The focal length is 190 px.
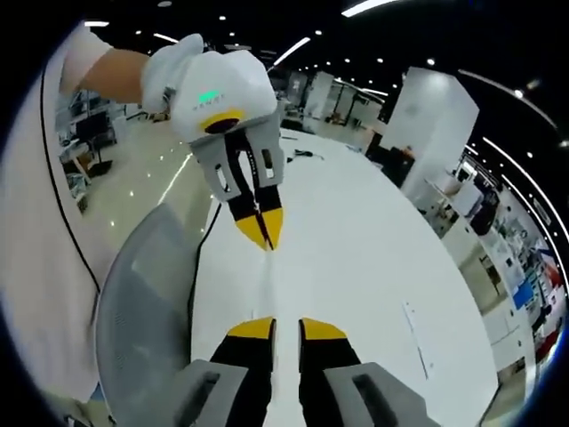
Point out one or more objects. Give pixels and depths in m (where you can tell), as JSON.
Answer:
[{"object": "thin pale strip", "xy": [418, 342], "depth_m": 0.370}, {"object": "grey mesh chair", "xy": [142, 302]}]

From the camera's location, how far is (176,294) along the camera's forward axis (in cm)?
33.7

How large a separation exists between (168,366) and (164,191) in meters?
2.42

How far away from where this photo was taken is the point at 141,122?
3.69 meters

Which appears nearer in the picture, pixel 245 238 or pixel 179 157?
pixel 245 238

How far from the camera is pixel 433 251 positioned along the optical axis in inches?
28.88

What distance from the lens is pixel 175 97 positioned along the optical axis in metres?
0.08

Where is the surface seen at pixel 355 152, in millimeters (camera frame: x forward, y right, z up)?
(1594, 661, 711)

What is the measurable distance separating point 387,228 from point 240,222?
29.63 inches

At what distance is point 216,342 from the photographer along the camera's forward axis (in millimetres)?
301

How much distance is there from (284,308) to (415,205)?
279.8 cm

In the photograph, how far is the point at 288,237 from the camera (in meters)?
0.56

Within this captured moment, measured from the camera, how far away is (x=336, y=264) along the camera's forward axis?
1.739 feet

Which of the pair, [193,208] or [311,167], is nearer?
[311,167]

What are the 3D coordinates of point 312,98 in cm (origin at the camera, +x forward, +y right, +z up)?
(478.4, 83.9, 401.1)

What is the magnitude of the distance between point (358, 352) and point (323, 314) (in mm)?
134

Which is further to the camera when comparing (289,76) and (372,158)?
(289,76)

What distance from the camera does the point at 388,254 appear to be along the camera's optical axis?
623 mm
